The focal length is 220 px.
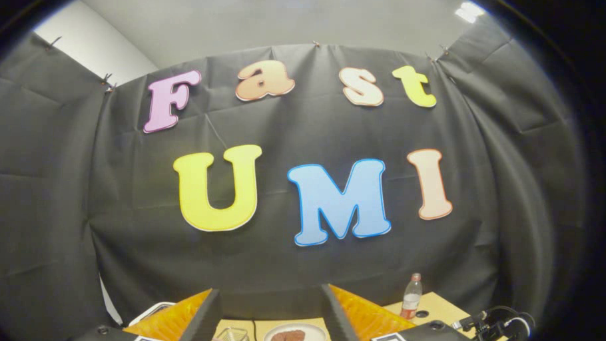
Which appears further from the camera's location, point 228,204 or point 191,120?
point 191,120

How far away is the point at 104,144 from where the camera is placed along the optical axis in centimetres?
76.8

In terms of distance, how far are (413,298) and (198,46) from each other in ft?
11.41

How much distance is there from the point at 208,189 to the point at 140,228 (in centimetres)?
38.7

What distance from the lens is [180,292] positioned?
648 millimetres

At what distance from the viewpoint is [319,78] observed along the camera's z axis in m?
0.96

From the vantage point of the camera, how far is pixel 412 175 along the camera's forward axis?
87.5 centimetres

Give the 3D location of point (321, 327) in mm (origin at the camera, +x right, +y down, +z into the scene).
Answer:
(106, 649, 589)

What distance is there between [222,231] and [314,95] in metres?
0.78

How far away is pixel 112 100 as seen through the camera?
0.85 m

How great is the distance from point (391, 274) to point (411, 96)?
998 mm

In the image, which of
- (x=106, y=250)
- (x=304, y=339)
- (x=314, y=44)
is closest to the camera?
(x=304, y=339)

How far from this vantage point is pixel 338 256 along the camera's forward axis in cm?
75.9

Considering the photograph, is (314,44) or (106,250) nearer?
(106,250)

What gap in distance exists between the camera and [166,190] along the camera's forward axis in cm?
75.3

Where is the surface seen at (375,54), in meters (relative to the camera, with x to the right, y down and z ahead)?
(0.471, -0.807, 1.063)

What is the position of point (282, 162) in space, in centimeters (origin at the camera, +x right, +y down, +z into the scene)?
(-7.9, -3.8, 83.8)

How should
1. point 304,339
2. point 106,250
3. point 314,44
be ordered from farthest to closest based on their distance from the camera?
point 314,44, point 106,250, point 304,339

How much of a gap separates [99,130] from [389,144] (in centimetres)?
153.4

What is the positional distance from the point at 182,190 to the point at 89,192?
2.065ft

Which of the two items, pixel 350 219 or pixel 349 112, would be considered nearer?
pixel 350 219

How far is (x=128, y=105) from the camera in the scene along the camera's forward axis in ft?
2.81

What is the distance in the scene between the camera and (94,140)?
29.86 inches
